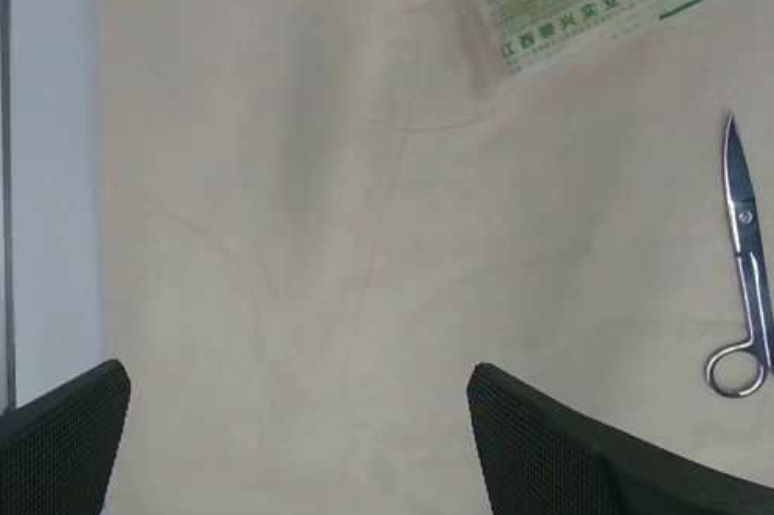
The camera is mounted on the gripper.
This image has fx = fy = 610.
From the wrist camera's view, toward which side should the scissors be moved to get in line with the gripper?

Left.

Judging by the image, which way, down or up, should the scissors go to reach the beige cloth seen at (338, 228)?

Up.

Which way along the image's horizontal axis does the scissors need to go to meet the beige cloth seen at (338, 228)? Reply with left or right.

Left.

